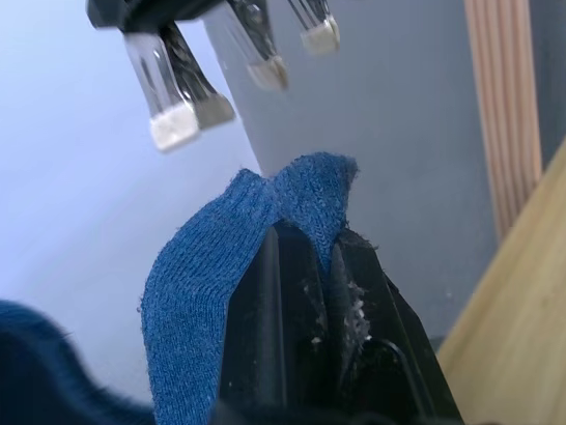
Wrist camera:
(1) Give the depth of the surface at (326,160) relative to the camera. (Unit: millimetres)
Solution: 117 mm.
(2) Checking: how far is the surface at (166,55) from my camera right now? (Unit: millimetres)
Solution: 133 mm.
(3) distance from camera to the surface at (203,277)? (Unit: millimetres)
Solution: 108 mm.
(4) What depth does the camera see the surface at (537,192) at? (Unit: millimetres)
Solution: 371 mm.
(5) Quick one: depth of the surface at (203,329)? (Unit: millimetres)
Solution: 102 mm.
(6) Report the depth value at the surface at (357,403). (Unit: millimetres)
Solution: 62 mm.
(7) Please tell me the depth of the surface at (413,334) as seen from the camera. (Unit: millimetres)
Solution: 65 mm.
